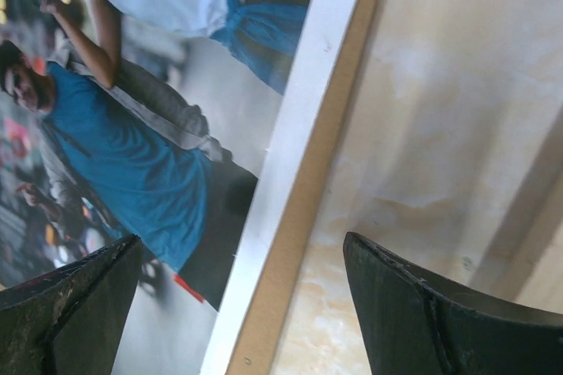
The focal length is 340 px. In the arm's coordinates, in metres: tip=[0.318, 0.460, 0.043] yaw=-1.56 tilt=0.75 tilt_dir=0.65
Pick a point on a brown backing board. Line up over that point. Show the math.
Brown backing board: at (255, 350)
Spot straight below the gripper: (261, 225)
Gap right in the picture ≈ -0.006 m
Gap up in the picture ≈ -0.080 m
Picture right, in the arm's axes = (cos(yaw), sin(yaw)) = (cos(-1.56), sin(-1.56)) = (0.011, -1.000)
Picture up, in the arm's axes = (-sin(yaw), cos(yaw)) = (1.000, 0.011)
Move = gap right * picture right + gap up * picture up = -0.006 * (0.011, -1.000) + (-0.080) * (1.000, 0.011) = (-0.080, 0.005) m
Goal = tip + move = (0.318, 0.460) + (-0.080, 0.005) = (0.238, 0.465) m
Length of the move = sqrt((-0.080)^2 + 0.005^2) = 0.080 m
Lined up before the move (within 0.02 m)? 0.080 >= 0.02, so no
